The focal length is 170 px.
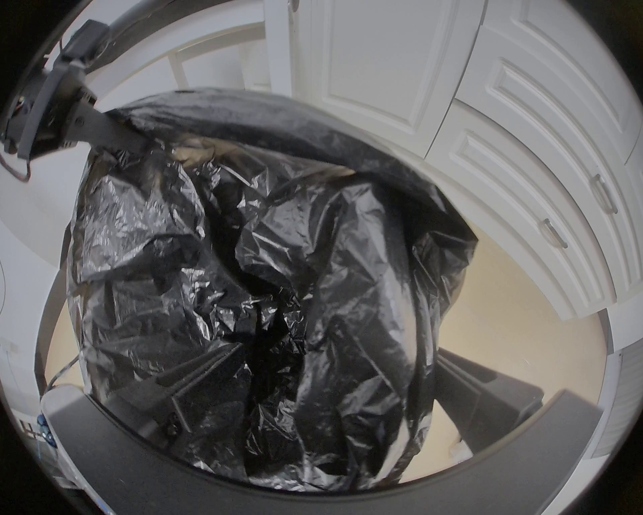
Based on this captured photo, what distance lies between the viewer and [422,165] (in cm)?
40.7

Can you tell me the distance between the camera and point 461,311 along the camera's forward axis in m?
0.303

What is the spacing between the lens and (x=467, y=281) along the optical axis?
1.094 ft

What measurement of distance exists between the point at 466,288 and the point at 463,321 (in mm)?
78

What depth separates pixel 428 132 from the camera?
322 mm

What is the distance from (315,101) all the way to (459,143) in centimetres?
43.9

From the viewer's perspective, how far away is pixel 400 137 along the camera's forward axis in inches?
15.02

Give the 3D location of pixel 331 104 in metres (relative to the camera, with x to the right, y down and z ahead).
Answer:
(0.032, -0.464, 0.421)

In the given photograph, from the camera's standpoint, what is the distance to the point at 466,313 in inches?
11.81

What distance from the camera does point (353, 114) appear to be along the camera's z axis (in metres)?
0.411

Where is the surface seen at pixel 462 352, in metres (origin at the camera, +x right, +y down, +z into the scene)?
(0.289, 0.192, 0.266)

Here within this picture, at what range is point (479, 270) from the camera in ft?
1.129

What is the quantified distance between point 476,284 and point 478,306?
5.5 cm

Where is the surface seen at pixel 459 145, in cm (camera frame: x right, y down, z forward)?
(32.2, -26.1, 29.3)

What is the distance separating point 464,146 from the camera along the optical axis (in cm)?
28.6

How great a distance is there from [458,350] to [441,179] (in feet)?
1.394

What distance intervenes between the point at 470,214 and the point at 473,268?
0.168 m
